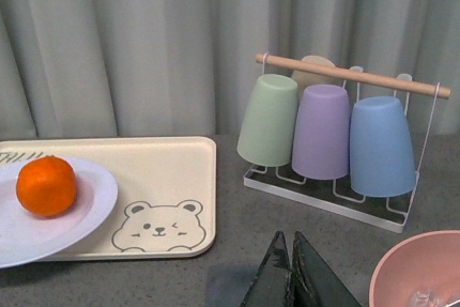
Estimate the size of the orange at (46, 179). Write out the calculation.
Physical size: about 7.7 cm
Opposite edges: (46, 156), (46, 216)
Apparent size = 216 - 156 = 60 px
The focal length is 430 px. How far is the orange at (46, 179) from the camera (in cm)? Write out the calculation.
Depth = focal length * physical size / apparent size = 430 * 7.7 / 60 = 55.2 cm
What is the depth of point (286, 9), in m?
0.700
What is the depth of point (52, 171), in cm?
53.8
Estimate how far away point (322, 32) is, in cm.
69.7
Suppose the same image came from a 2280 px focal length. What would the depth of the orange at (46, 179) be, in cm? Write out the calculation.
Depth = focal length * physical size / apparent size = 2280 * 7.7 / 60 = 292.6 cm
